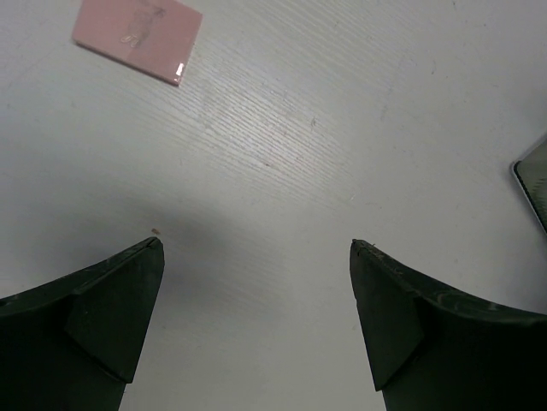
If the gripper moves 30cm in the direction it points, is it still short of the pink square seen at (137, 38), or not? (Y/N) N
Would you say the pink square seen at (137, 38) is left or right of the gripper? Answer in a sentence. To reach the pink square seen at (137, 38), the hand has to go left.
